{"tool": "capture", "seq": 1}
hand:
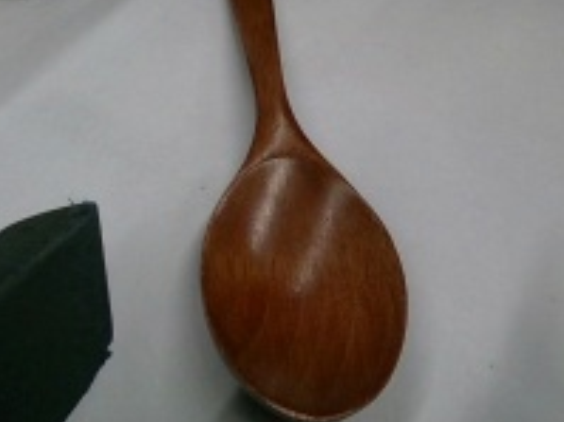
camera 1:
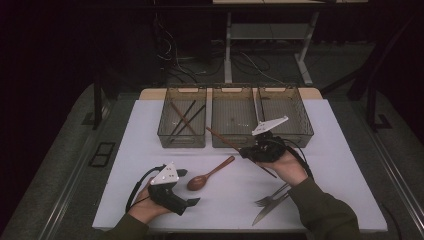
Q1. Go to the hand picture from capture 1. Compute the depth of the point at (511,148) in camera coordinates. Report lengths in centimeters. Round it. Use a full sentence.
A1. The camera is separated from the point at (511,148) by 17 cm.

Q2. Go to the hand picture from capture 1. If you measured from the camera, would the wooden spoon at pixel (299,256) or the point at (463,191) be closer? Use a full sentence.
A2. Of the point at (463,191) and the wooden spoon at pixel (299,256), the one nearer the lens is the wooden spoon at pixel (299,256).

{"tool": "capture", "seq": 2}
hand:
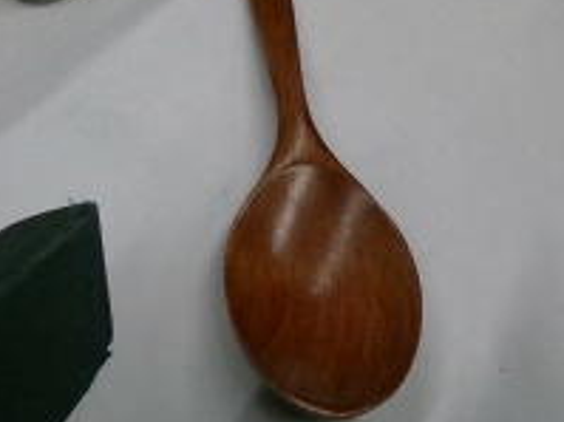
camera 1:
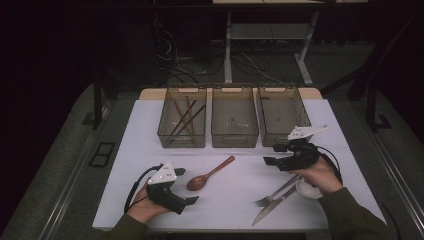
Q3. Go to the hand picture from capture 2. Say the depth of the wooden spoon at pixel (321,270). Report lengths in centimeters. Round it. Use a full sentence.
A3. From where the picture was taken, the wooden spoon at pixel (321,270) is about 13 cm away.

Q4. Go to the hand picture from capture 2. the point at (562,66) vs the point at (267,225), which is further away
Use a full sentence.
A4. Of the point at (562,66) and the point at (267,225), the one sitting further away is the point at (562,66).

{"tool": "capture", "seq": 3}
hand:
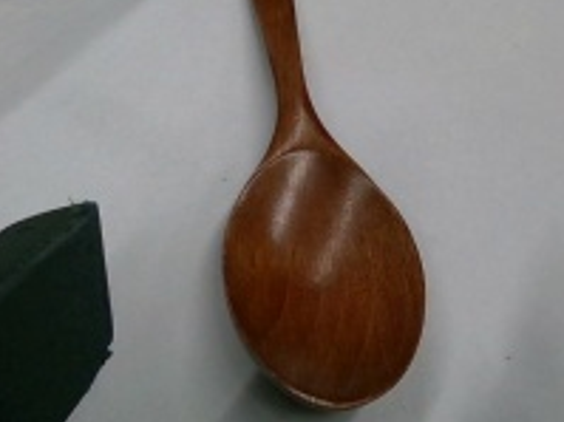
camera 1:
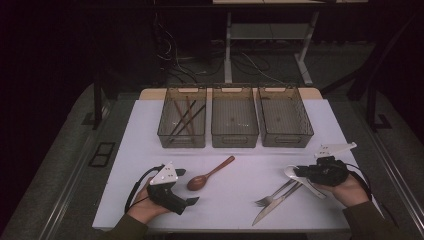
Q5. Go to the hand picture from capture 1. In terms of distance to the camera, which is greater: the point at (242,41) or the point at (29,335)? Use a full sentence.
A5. When the point at (242,41) and the point at (29,335) are compared by camera distance, the farther is the point at (242,41).

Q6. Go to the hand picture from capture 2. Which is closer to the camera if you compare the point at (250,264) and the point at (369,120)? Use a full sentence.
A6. Of the point at (250,264) and the point at (369,120), the camera is closer to the point at (250,264).

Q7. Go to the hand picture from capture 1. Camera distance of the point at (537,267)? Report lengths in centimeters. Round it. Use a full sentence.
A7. The point at (537,267) has a depth from the camera of 14 cm.

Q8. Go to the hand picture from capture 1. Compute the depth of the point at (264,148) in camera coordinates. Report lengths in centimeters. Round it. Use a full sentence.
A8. Relative to the camera, the point at (264,148) sits at a depth of 15 cm.

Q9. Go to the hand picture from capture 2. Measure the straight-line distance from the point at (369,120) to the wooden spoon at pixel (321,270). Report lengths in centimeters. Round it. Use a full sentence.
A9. Measured in 3D, the distance from the point at (369,120) to the wooden spoon at pixel (321,270) is 6 cm.

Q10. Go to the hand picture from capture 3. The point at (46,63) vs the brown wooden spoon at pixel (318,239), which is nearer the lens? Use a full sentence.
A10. Of the point at (46,63) and the brown wooden spoon at pixel (318,239), the lower depth value goes to the brown wooden spoon at pixel (318,239).

